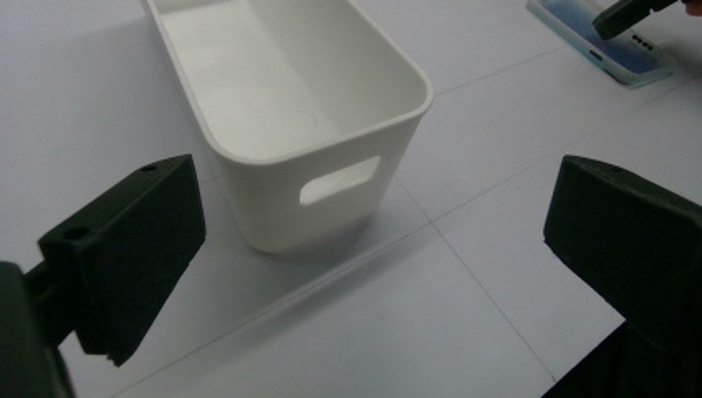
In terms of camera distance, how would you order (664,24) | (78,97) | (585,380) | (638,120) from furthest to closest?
1. (664,24)
2. (638,120)
3. (78,97)
4. (585,380)

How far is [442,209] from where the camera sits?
0.778 ft

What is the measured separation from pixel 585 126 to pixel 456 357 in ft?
0.751

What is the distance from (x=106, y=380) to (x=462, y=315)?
0.590 feet

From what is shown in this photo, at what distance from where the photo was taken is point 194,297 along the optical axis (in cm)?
18.9

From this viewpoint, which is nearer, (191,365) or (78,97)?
(191,365)

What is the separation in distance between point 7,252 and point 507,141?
326mm

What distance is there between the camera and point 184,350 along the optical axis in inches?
6.89

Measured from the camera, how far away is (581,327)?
20.5cm

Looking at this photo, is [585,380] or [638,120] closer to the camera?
[585,380]

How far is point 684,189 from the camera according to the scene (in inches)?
10.77

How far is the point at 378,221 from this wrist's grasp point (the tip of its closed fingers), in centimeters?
12.1

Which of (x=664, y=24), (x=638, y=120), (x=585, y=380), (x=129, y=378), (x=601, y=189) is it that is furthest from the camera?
(x=664, y=24)

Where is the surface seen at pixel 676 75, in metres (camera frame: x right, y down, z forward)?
(0.323, -0.123, 0.355)

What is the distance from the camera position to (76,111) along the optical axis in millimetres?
246

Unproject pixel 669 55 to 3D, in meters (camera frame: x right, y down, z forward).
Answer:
(0.332, -0.150, 0.373)

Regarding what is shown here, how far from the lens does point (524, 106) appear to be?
0.993ft

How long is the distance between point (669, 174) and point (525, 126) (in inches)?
4.58

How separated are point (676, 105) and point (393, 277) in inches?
12.95

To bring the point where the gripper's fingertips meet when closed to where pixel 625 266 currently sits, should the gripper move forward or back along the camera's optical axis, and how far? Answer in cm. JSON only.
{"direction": "back", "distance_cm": 3.6}

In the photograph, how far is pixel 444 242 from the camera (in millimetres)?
224

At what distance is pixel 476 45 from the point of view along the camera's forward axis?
1.124 ft

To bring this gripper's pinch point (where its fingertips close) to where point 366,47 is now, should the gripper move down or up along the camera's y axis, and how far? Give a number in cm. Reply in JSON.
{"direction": "up", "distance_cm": 7.5}

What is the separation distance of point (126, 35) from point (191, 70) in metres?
0.072

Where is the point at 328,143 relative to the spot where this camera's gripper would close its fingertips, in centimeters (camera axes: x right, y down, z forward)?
(-1.3, -1.6, 2.5)

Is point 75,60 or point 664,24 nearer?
point 75,60

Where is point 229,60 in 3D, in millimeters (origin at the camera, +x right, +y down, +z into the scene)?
(-98, -112, 289)
